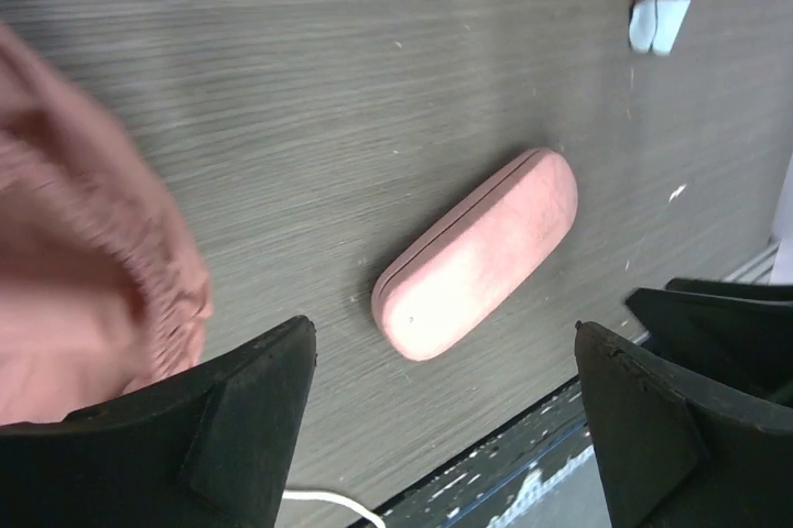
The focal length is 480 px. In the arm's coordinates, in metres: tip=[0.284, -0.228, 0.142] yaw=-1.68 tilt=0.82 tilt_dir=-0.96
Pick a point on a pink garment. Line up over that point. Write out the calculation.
Pink garment: pixel (99, 290)
Where the gripper would land: (296, 235)
Gap right in the picture ≈ -0.084 m
Gap up in the picture ≈ 0.001 m
Picture right, in the arm's axes = (cos(yaw), sin(yaw)) = (cos(-1.68), sin(-1.68)) = (-0.109, -0.994)
Picture up, in the arm's axes = (-sin(yaw), cos(yaw)) = (0.994, -0.109)
Move = gap right × picture right + gap up × picture up = -0.084 × (-0.109, -0.994) + 0.001 × (0.994, -0.109) = (0.010, 0.083) m
Goal = tip + move = (0.284, -0.228) + (0.010, 0.083) = (0.294, -0.145) m
Length of the move = √(0.010² + 0.083²) = 0.084 m
Lined up before the move (within 0.02 m)? 0.084 ≥ 0.02, so no
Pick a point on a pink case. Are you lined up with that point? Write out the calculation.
Pink case: pixel (479, 252)
Where the gripper would land: (296, 235)
Gap right in the picture ≈ 0.090 m
Gap up in the picture ≈ -0.019 m
Picture right, in the arm's axes = (cos(yaw), sin(yaw)) = (cos(-1.68), sin(-1.68)) = (-0.109, -0.994)
Picture up, in the arm's axes = (-sin(yaw), cos(yaw)) = (0.994, -0.109)
Move = gap right × picture right + gap up × picture up = 0.090 × (-0.109, -0.994) + (-0.019) × (0.994, -0.109) = (-0.029, -0.087) m
Goal = tip + move = (0.284, -0.228) + (-0.029, -0.087) = (0.255, -0.315) m
Length of the move = √((-0.029)² + (-0.087)²) = 0.092 m
Lined up (within 0.02 m)? 0.092 ≥ 0.02, so no
